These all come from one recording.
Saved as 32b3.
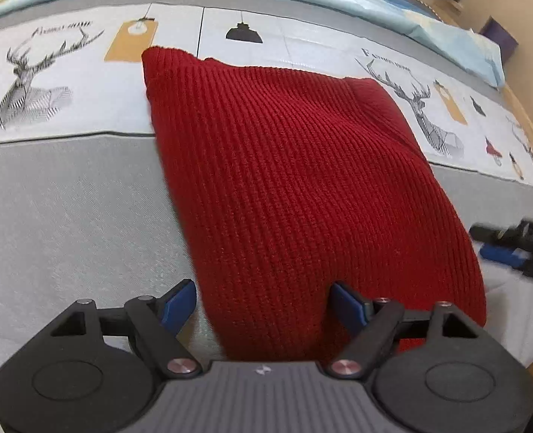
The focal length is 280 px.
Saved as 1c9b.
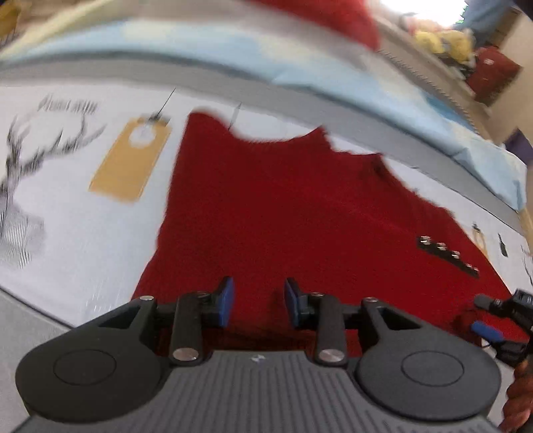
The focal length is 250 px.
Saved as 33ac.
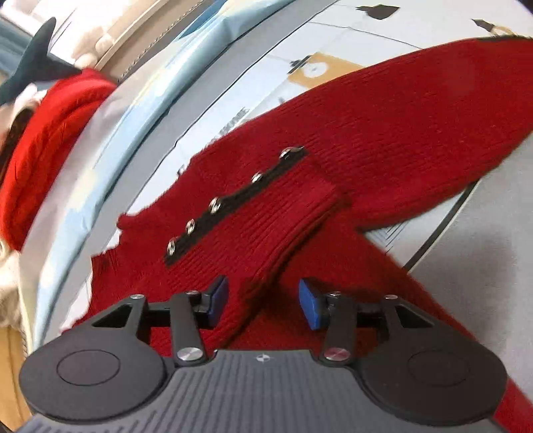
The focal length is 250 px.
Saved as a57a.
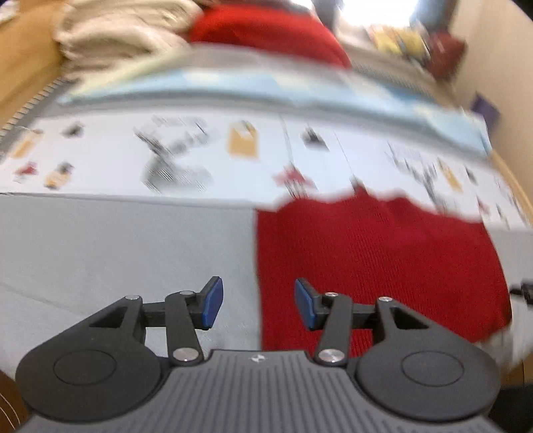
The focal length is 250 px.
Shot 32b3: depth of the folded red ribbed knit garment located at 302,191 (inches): 7
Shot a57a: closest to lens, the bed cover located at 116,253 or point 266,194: bed cover located at 116,253
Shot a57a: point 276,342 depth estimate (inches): 11
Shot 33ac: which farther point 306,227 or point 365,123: point 365,123
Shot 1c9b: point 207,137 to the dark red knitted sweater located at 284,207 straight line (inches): 4
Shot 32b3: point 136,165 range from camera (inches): 10
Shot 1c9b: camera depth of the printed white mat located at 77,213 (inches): 8
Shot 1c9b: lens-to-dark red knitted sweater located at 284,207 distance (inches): 9
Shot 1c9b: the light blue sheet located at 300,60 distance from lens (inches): 17
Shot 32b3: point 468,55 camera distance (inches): 26
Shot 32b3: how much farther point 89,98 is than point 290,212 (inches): 4
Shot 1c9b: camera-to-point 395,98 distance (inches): 19
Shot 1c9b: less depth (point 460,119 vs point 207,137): point 207,137
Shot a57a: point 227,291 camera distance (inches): 12
